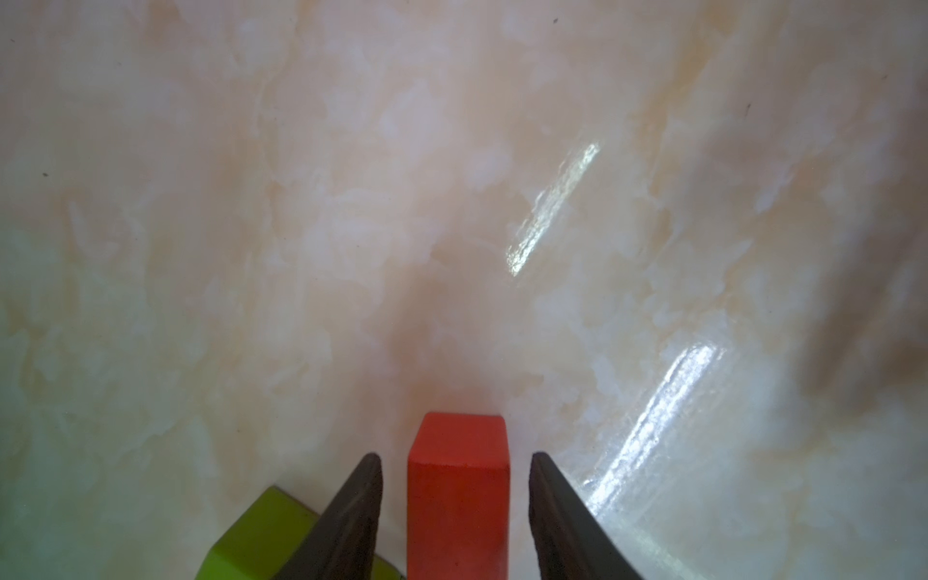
required lateral move for the matte green brick located at <255, 538> - Left.
the matte green brick located at <255, 538> vertical misalignment, end effector frame - Down 0.030 m.
depth reading for the matte green brick located at <255, 538> - 0.107 m.
